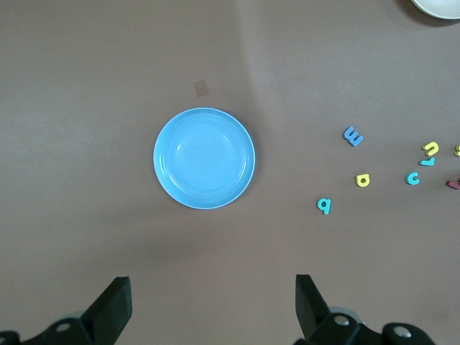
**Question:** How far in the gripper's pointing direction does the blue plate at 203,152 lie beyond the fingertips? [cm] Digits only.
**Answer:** 40.1

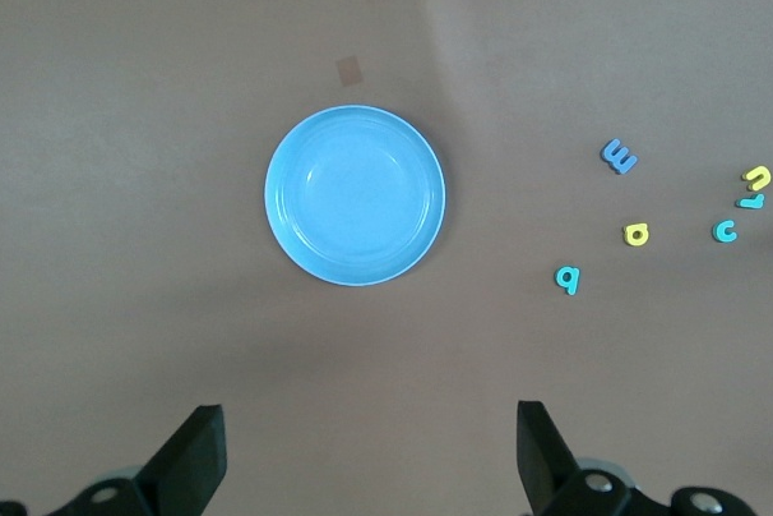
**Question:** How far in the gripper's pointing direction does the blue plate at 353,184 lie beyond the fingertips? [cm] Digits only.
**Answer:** 40.1

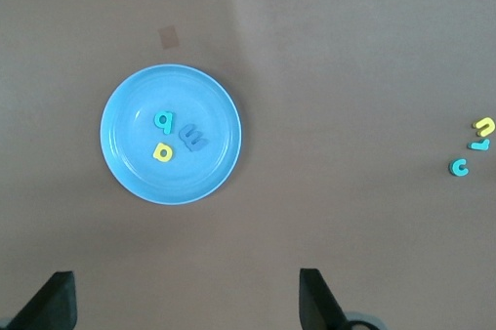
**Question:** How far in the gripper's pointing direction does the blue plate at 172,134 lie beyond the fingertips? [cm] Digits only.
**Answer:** 38.8

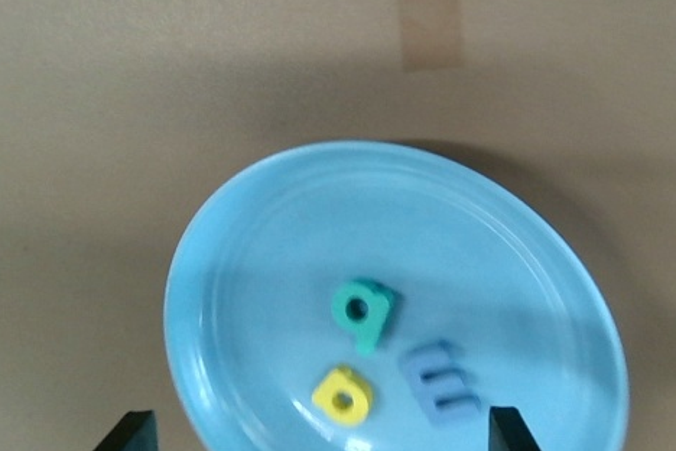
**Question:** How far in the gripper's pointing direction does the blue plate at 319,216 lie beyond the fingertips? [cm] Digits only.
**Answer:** 7.6

